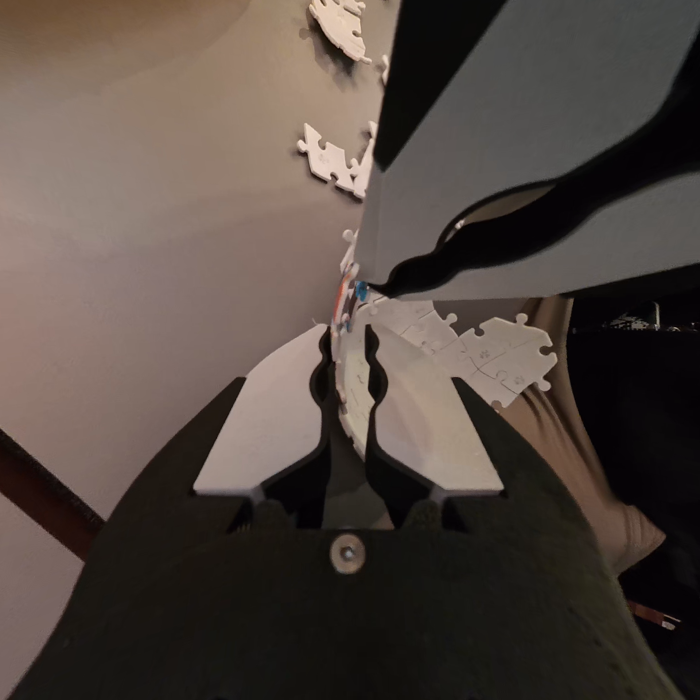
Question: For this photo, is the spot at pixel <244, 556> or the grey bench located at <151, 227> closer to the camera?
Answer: the spot at pixel <244, 556>

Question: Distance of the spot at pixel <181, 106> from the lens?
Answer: 136 millimeters

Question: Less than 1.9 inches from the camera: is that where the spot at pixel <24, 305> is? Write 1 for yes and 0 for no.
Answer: 0

